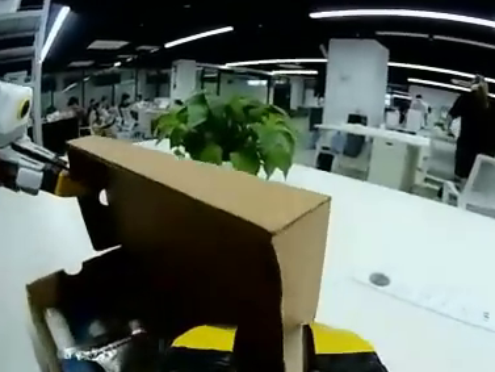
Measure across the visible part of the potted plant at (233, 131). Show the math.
Physical size ≈ 34.5 cm
Edge pixels: (163, 114), (295, 147)
Size in pixels = √((295 - 163)² + (147 - 114)²) = 136 px
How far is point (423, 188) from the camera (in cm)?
282.8
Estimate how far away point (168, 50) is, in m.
5.337
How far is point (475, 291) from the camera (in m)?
0.394
